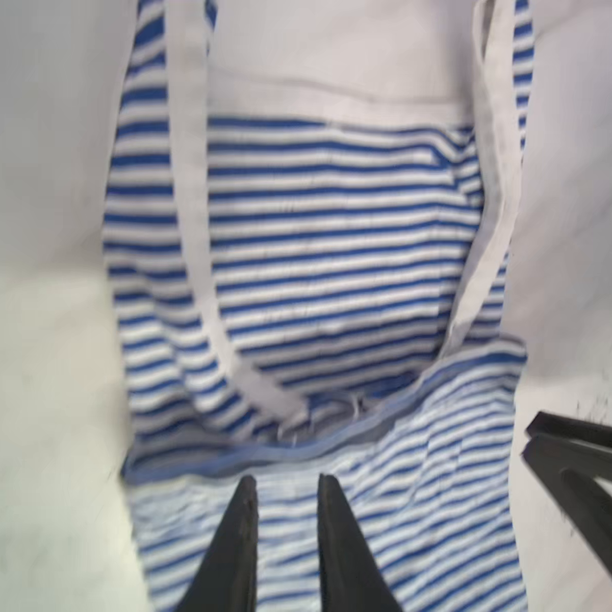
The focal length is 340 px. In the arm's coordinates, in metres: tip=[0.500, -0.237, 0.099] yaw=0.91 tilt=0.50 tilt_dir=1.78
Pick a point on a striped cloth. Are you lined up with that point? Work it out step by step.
Striped cloth: at (345, 211)
Where the gripper would land: (237, 406)
Gap right in the image ≈ 0.054 m
Gap up in the image ≈ 0.085 m
Image right, in the arm's axes = (cos(yaw), sin(yaw)) = (cos(0.91), sin(0.91)) = (0.614, 0.790)
Image up, in the arm's axes = (-sin(yaw), cos(yaw)) = (-0.790, 0.614)
Move = gap right * image right + gap up * image up = 0.054 * (0.614, 0.790) + 0.085 * (-0.790, 0.614) = (-0.034, 0.095) m
New position = tip + move = (0.500, -0.237) + (-0.034, 0.095) = (0.466, -0.142) m
Distance to move = sqrt((-0.034)^2 + 0.095^2) = 0.101 m
Lined up (within 0.02 m)? 0.101 >= 0.02, so no
